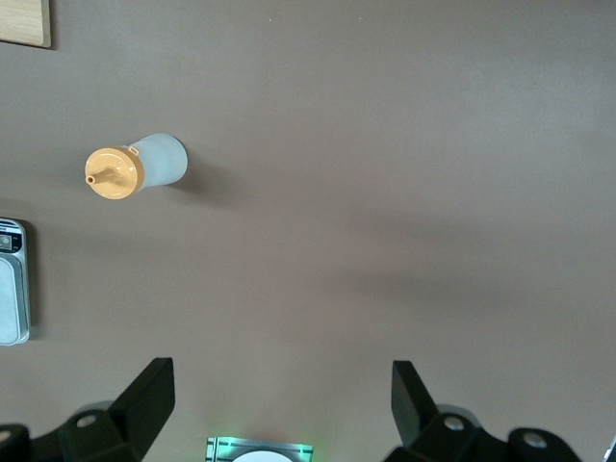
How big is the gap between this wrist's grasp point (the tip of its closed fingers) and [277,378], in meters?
0.520

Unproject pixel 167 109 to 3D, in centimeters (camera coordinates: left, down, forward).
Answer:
(19.7, -17.0, 51.2)

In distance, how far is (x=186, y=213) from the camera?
0.554 m

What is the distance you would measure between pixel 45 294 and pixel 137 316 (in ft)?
0.472

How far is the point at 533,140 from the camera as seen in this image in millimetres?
543

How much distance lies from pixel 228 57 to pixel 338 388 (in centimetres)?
55.6

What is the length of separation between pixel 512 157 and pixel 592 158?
0.124m

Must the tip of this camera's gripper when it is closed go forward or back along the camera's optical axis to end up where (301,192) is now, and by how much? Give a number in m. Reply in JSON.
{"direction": "forward", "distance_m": 0.389}

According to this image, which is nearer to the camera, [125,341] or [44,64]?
[44,64]

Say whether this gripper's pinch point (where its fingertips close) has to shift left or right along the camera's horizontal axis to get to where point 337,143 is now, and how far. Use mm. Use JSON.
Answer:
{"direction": "right", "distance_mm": 49}

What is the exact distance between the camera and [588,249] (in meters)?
0.596

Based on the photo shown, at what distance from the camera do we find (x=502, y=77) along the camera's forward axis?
517mm

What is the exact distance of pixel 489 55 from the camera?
1.666 ft

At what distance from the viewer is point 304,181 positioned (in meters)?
0.548

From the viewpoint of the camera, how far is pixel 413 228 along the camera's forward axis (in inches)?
22.63

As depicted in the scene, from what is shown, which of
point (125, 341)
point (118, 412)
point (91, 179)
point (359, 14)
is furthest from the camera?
point (125, 341)

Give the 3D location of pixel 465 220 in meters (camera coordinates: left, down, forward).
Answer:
(-0.240, -0.018, 0.575)

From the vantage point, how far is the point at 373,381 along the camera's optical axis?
0.652 meters

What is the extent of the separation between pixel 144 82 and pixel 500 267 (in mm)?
599

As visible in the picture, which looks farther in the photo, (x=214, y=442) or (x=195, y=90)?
(x=214, y=442)

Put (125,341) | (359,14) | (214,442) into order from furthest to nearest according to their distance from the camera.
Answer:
(214,442) > (125,341) > (359,14)

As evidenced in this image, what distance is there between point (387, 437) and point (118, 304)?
0.532 metres

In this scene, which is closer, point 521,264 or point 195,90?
point 195,90

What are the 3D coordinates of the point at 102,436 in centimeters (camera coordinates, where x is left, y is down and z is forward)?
(5.7, 5.6, 10.1)

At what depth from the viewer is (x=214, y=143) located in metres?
0.528

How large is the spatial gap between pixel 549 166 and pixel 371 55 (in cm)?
31.5

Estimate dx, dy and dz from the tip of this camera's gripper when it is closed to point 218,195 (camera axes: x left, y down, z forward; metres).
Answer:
(0.124, -0.114, 0.385)
